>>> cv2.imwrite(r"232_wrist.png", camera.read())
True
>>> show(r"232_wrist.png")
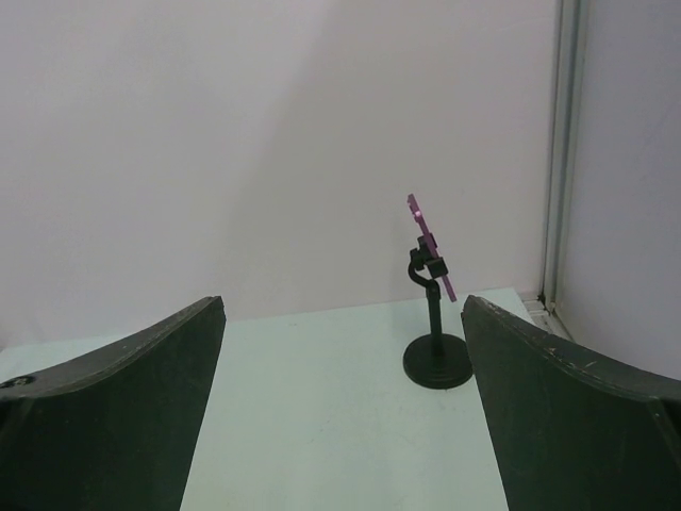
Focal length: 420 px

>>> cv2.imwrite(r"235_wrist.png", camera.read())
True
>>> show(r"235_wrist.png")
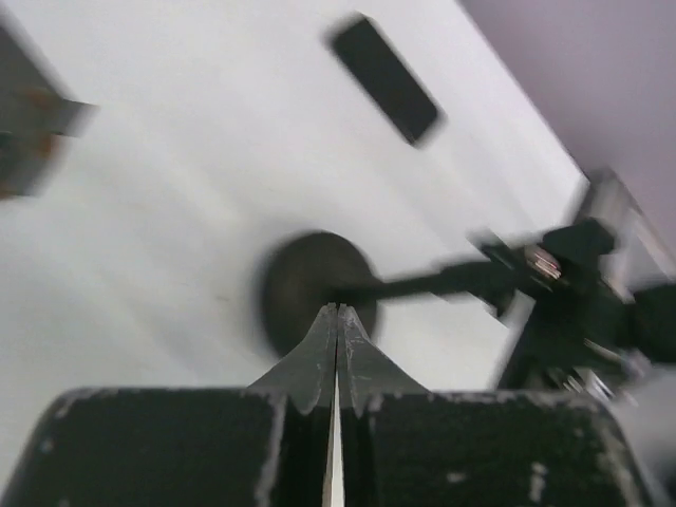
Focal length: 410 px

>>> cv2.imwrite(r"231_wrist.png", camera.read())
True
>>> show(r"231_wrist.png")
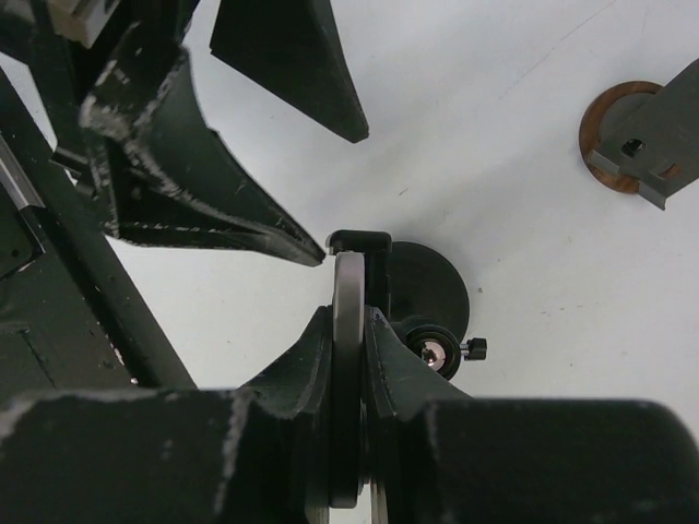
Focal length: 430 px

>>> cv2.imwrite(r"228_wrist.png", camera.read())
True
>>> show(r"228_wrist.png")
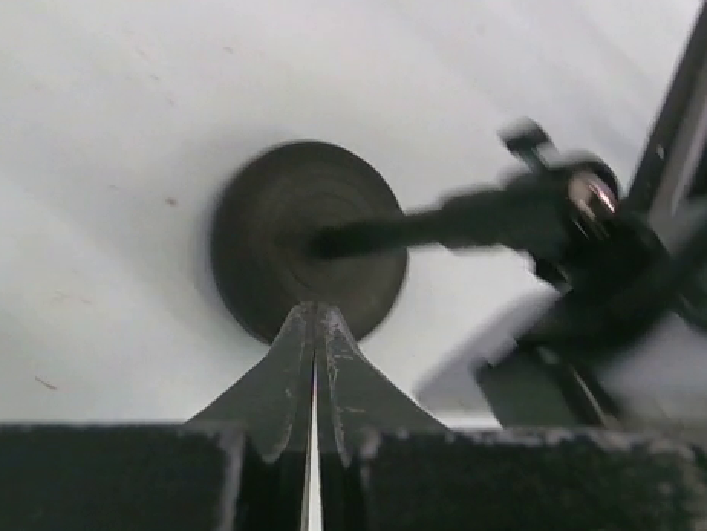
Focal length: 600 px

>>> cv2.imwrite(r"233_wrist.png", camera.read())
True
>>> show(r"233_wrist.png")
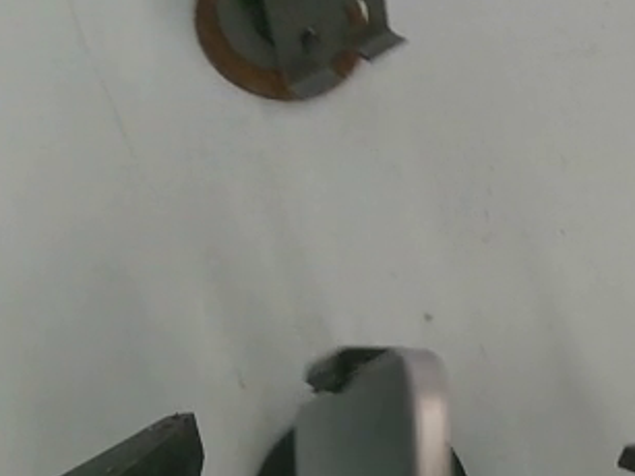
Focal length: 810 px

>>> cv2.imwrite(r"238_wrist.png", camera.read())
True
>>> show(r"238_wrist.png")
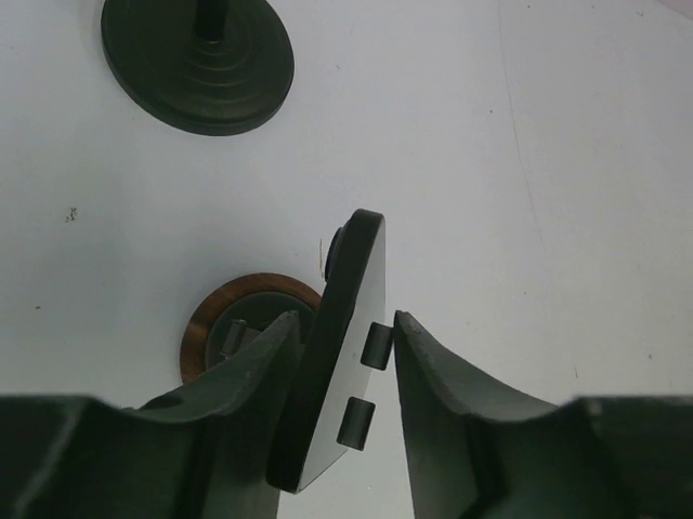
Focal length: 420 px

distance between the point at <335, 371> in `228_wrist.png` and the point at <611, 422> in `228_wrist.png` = 7.7cm
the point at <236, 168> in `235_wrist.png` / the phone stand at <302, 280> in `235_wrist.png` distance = 10.6cm
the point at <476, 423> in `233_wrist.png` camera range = 42.1cm
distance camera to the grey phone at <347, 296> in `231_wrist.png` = 11.5cm
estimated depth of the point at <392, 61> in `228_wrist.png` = 39.0cm
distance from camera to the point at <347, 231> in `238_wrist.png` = 10.4cm
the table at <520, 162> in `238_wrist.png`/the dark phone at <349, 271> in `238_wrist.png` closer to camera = the dark phone
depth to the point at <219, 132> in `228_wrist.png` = 32.4cm
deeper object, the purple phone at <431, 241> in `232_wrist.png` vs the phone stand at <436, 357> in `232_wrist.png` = the phone stand
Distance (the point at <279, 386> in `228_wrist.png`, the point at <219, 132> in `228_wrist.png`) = 25.5cm
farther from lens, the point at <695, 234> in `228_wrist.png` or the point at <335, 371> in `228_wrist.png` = the point at <695, 234> in `228_wrist.png`
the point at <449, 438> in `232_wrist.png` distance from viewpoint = 54.0cm
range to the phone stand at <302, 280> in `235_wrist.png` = 31.7cm
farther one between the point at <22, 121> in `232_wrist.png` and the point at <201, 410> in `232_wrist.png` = the point at <22, 121> in `232_wrist.png`
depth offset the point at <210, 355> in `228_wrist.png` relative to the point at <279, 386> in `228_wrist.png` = 19.9cm
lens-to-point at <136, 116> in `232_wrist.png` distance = 66.4cm
